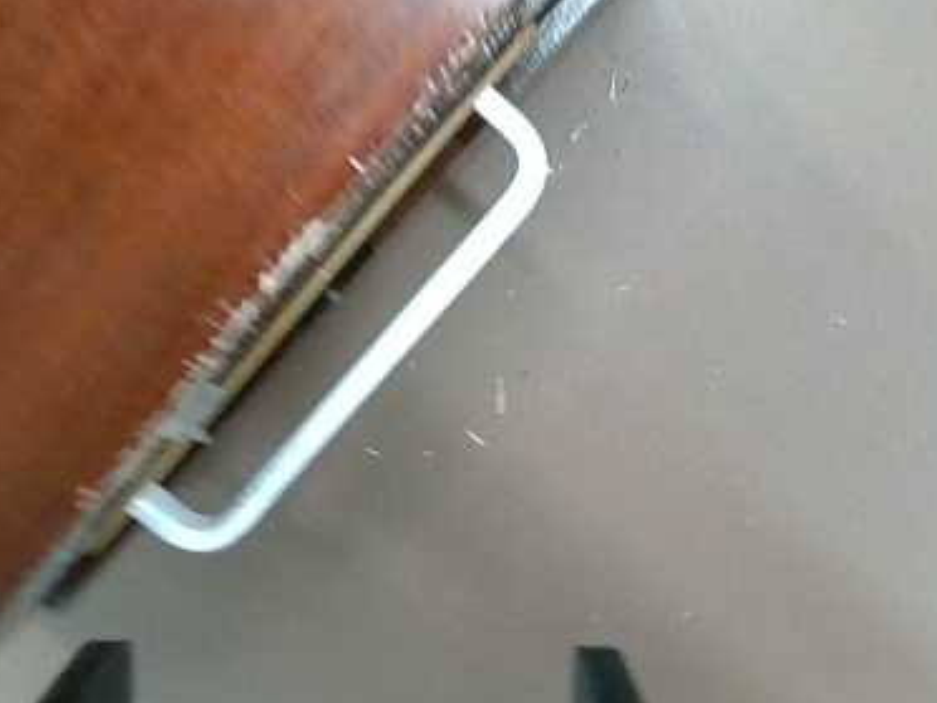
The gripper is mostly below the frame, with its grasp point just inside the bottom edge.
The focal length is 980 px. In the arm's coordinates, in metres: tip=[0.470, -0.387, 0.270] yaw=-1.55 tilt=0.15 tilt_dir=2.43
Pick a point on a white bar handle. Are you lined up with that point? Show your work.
White bar handle: at (379, 364)
Going straight down, the gripper lands at: (451, 334)
Gap right in the picture: about -0.016 m
Gap up in the picture: about 0.017 m, ignoring height (the point only appears below the landing spot because of the viewpoint)
Picture right, in the arm's axes = (cos(yaw), sin(yaw)) = (cos(-1.55), sin(-1.55)) = (0.021, -1.000)
Picture up, in the arm's axes = (-sin(yaw), cos(yaw)) = (1.000, 0.021)
Move = gap right * picture right + gap up * picture up = -0.016 * (0.021, -1.000) + 0.017 * (1.000, 0.021) = (0.017, 0.016) m
Goal = tip + move = (0.470, -0.387) + (0.017, 0.016) = (0.487, -0.371) m
Distance to move = sqrt(0.017^2 + 0.016^2) = 0.023 m
Lined up (within 0.02 m)? 0.023 >= 0.02, so no
